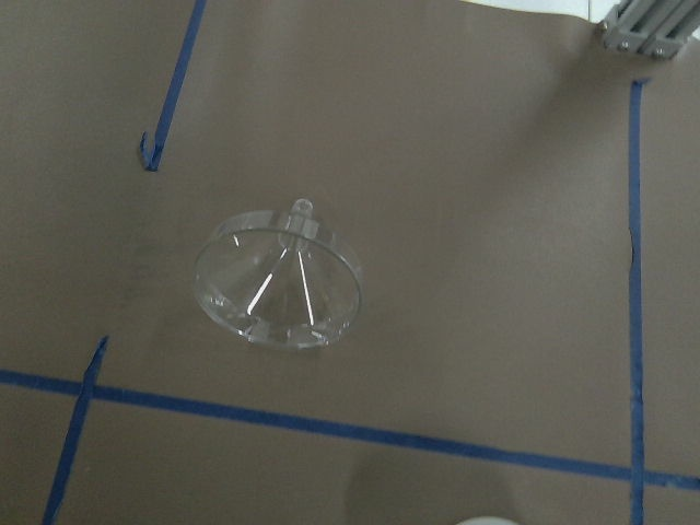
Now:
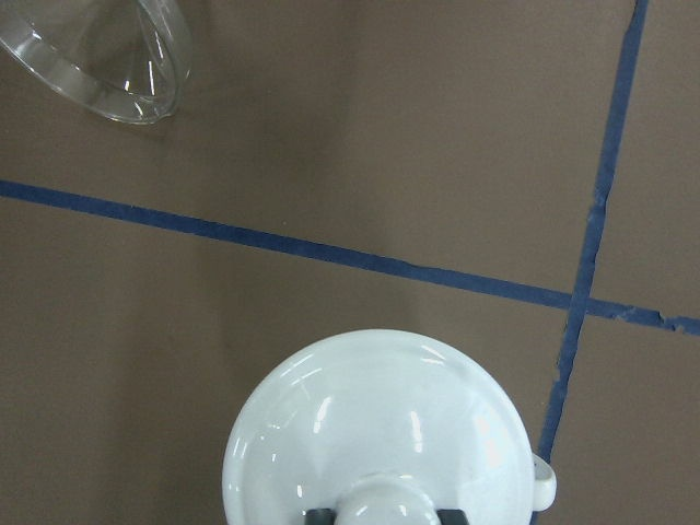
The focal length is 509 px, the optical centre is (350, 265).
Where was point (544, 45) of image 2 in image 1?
[576, 280]
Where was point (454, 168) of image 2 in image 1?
[527, 372]
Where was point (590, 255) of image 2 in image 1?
[638, 435]
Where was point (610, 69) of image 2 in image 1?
[624, 296]
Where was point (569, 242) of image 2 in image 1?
[621, 425]
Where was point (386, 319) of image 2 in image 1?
[490, 501]
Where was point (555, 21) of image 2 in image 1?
[580, 264]
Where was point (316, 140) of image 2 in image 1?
[421, 354]
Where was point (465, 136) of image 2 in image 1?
[531, 347]
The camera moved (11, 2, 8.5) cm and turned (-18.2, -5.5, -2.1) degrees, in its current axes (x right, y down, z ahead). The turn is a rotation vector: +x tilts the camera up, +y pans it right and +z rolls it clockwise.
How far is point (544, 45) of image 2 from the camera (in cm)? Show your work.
Same point in image 1: (576, 280)
Lens distortion: small
Without the rotation = (576, 280) rotated by (18.2, 5.5, 2.1) degrees = (651, 121)
Parallax in x = 651 − 544 = 107 px
Pixels from centre = 651 − 350 = 301 px
Depth = (focal length × move right − pixels from centre × move ahead) / parallax = (509 × 11 − 301 × 8.5) / 107 = (5599 − 2558.5) / 107 = 3040.5 / 107 = 28.4 cm
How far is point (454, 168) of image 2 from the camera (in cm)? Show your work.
Same point in image 1: (527, 372)
Lens distortion: small
Without the rotation = (527, 372) rotated by (18.2, 5.5, 2.1) degrees = (579, 217)
Parallax in x = 579 − 454 = 125 px
Pixels from centre = 579 − 350 = 229 px
Depth = (focal length × move right − pixels from centre × move ahead) / parallax = (509 × 11 − 229 × 8.5) / 125 = (5599 − 1946.5) / 125 = 3652.5 / 125 = 29.2 cm
